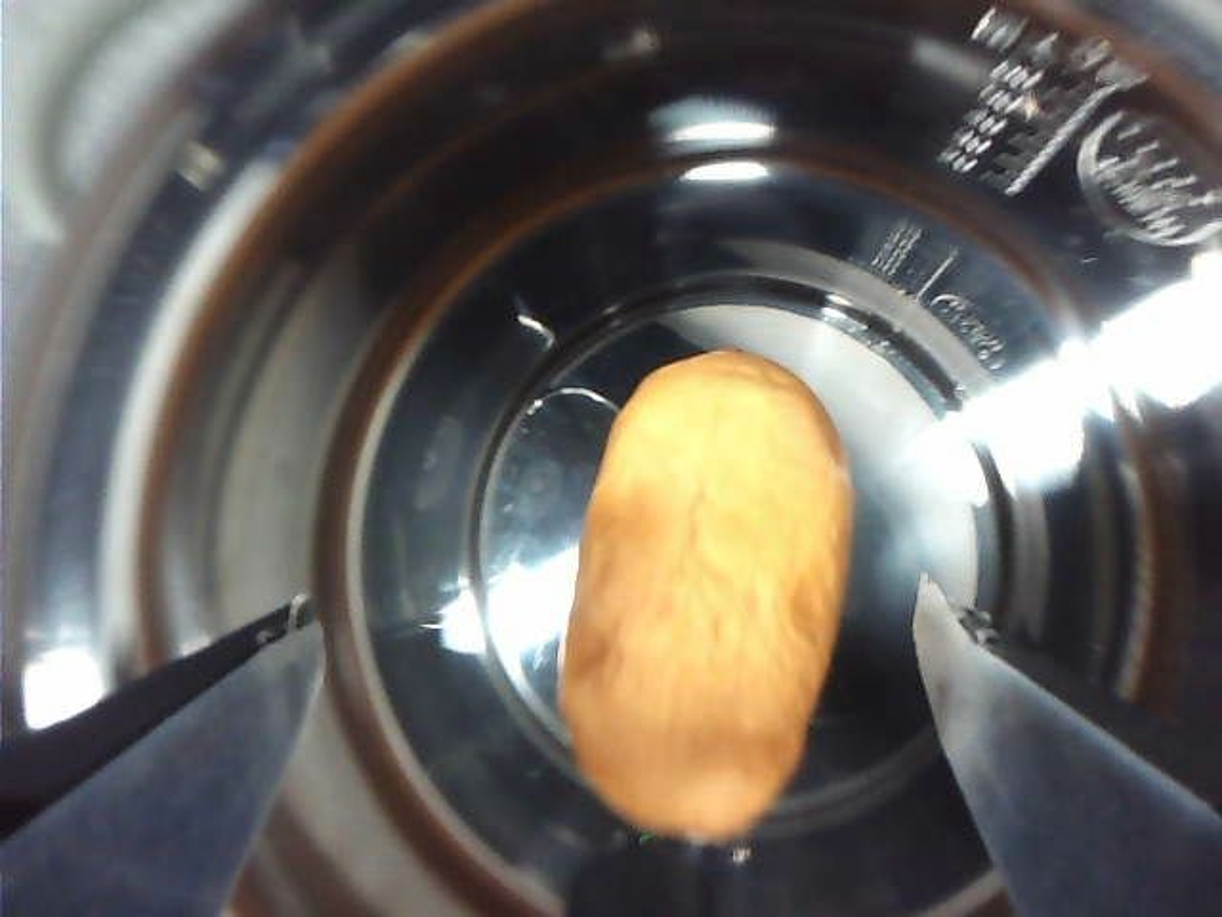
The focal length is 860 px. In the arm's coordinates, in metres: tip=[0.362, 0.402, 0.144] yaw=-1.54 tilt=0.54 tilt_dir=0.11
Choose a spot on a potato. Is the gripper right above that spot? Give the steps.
Potato: pixel (711, 593)
Where the gripper would land: (629, 619)
Gap right in the picture ≈ 0.015 m
Gap up in the picture ≈ 0.005 m
Picture right, in the arm's axes = (cos(yaw), sin(yaw)) = (cos(-1.54), sin(-1.54)) = (0.031, -1.000)
Picture up, in the arm's axes = (-sin(yaw), cos(yaw)) = (1.000, 0.031)
Move = gap right * picture right + gap up * picture up = 0.015 * (0.031, -1.000) + 0.005 * (1.000, 0.031) = (0.005, -0.015) m
Target = tip + move = (0.362, 0.402) + (0.005, -0.015) = (0.367, 0.387) m
Length of the move = sqrt(0.005^2 + (-0.015)^2) = 0.016 m
Lined up (within 0.02 m)? 0.016 < 0.02, so yes
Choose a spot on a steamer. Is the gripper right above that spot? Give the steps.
Steamer: pixel (251, 285)
Where the gripper would land: (629, 619)
Gap right in the picture ≈ -0.062 m
Gap up in the picture ≈ 0.054 m
Picture right, in the arm's axes = (cos(yaw), sin(yaw)) = (cos(-1.54), sin(-1.54)) = (0.031, -1.000)
Picture up, in the arm's axes = (-sin(yaw), cos(yaw)) = (1.000, 0.031)
Move = gap right * picture right + gap up * picture up = -0.062 * (0.031, -1.000) + 0.054 * (1.000, 0.031) = (0.052, 0.064) m
Target = tip + move = (0.362, 0.402) + (0.052, 0.064) = (0.414, 0.466) m
Length of the move = sqrt(0.052^2 + 0.064^2) = 0.082 m
Lined up (within 0.02 m)? 0.082 >= 0.02, so no
